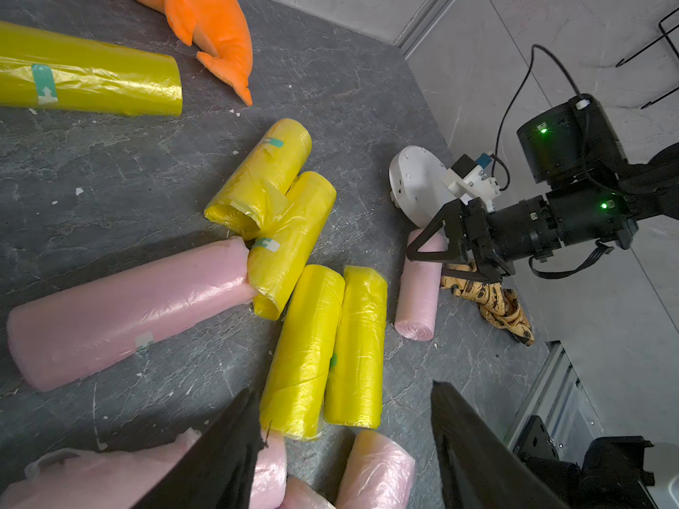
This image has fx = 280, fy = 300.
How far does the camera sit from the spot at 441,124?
68.3 centimetres.
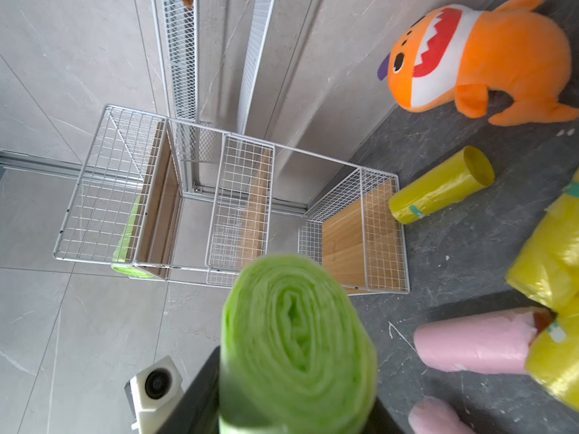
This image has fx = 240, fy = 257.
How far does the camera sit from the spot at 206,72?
46.3 centimetres.
